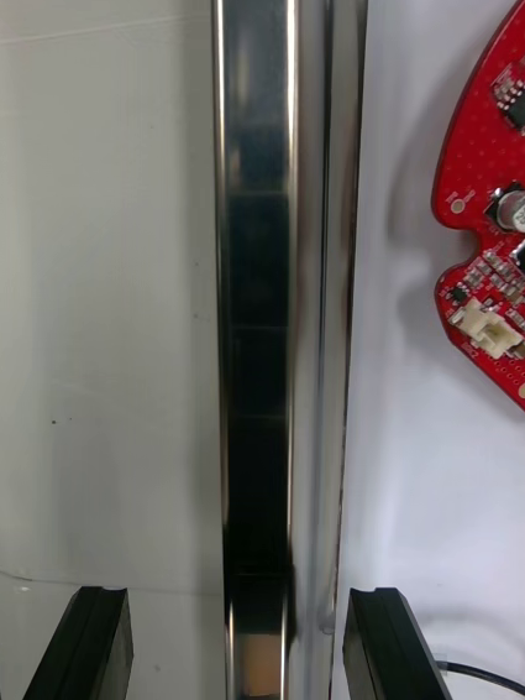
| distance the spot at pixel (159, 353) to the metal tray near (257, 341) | 40 mm |
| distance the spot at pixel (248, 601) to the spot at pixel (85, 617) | 32 mm |
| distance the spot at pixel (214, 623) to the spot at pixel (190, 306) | 84 mm |
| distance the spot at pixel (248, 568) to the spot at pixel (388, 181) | 76 mm |
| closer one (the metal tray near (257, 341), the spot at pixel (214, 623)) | the metal tray near (257, 341) |
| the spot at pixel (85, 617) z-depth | 90 mm |
